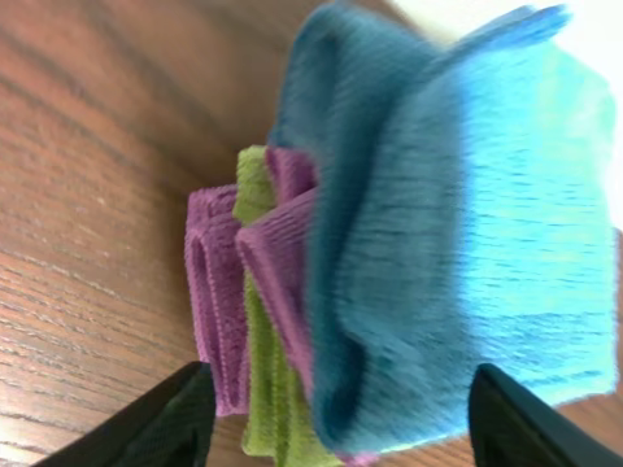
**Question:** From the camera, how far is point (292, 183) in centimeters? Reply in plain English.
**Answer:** The depth is 14.8 centimetres.

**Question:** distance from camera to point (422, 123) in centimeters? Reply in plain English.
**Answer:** It's about 10.4 centimetres away.

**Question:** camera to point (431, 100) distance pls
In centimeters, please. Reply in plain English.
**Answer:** The depth is 10.4 centimetres.

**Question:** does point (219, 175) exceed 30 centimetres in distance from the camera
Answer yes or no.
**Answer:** no

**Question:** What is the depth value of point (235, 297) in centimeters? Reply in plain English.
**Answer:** Approximately 17.7 centimetres.

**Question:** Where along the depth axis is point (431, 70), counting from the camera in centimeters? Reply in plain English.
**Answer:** Roughly 10.4 centimetres from the viewpoint.

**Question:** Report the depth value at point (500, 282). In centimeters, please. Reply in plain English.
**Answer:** 11.4 centimetres.

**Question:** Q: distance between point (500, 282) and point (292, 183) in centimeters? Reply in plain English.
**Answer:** Just about 7.5 centimetres.

